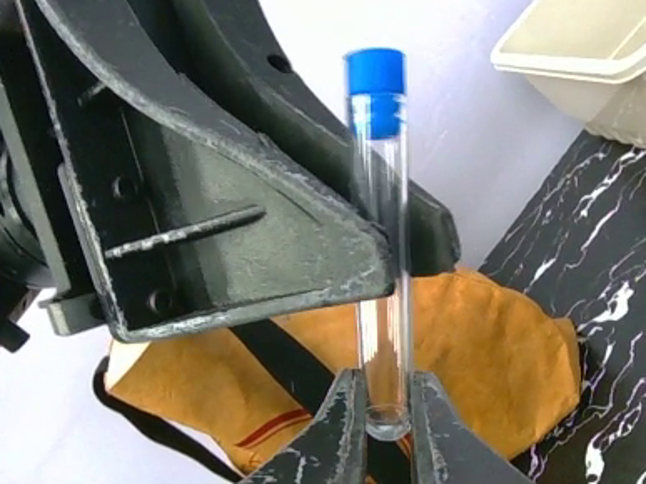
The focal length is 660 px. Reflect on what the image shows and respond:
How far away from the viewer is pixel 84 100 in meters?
0.170

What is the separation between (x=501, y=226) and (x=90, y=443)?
0.515m

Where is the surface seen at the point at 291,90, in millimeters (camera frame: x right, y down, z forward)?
(-8, -39, 178)

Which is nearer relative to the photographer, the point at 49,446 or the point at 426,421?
the point at 426,421

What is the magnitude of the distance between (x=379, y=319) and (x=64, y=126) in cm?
9.0

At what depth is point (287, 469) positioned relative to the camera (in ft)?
0.289

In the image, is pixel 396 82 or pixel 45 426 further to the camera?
pixel 45 426

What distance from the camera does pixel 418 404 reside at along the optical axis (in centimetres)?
11.7

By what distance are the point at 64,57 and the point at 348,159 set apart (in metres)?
0.073

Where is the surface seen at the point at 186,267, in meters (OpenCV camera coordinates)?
(-0.034, 0.007, 0.171)

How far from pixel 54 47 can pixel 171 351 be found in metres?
0.260

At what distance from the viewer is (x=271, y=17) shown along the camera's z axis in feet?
2.280

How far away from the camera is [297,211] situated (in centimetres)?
14.0

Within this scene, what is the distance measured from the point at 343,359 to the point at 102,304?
0.277 meters

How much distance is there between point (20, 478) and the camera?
696 millimetres

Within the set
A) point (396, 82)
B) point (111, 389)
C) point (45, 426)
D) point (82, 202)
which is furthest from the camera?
point (45, 426)

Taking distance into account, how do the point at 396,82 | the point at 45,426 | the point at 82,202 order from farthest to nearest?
the point at 45,426
the point at 82,202
the point at 396,82

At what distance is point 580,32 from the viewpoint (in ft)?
2.261

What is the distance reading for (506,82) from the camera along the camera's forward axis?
2.494 feet

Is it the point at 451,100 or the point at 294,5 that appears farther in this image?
the point at 451,100

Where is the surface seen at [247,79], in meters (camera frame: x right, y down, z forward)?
(-0.019, -0.042, 0.179)

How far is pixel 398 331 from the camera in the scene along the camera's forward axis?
14.0 centimetres

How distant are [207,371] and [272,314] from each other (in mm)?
273
